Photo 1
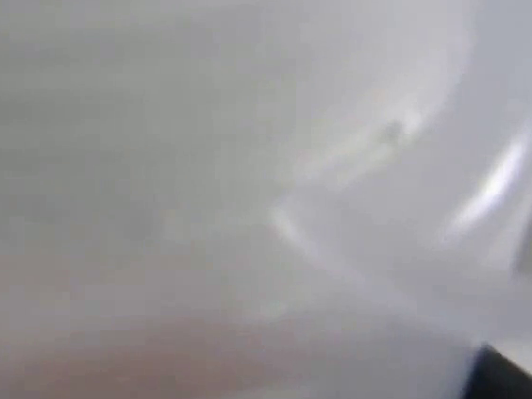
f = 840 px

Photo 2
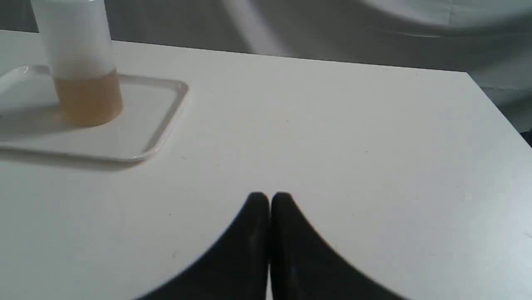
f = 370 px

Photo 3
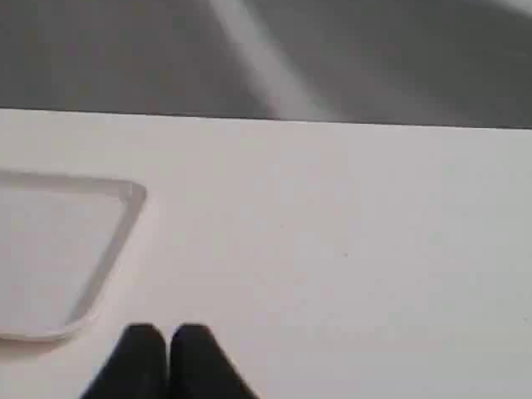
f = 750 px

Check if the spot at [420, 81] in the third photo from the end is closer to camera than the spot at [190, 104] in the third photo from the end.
no

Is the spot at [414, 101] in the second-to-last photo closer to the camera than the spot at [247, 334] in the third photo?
no

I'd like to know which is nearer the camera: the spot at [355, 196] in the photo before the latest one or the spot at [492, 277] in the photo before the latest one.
the spot at [492, 277] in the photo before the latest one

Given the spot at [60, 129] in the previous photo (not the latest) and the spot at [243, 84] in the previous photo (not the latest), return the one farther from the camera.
the spot at [243, 84] in the previous photo (not the latest)

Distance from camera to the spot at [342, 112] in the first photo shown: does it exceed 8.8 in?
yes

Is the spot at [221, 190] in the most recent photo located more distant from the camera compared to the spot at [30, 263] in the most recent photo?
yes

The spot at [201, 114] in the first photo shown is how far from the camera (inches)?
10.6 in

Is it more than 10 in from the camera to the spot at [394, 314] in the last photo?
yes

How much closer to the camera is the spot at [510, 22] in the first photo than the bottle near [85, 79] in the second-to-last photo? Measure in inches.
3.5 in

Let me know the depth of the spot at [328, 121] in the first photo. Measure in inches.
11.5 in

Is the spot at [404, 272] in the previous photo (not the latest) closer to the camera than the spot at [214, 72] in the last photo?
yes

